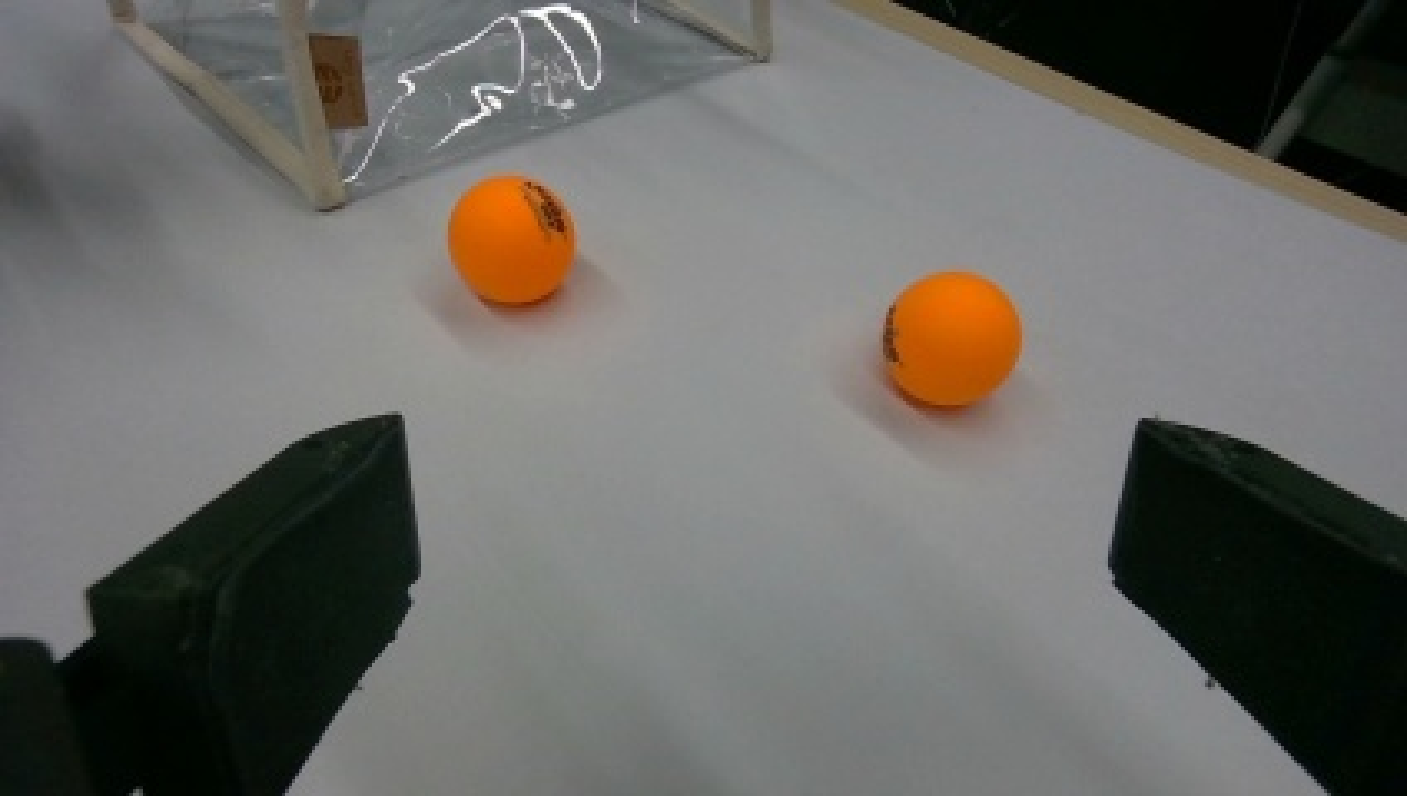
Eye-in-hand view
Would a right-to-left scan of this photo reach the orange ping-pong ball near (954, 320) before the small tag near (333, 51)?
yes
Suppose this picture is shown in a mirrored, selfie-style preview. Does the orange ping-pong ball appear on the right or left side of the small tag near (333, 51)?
left
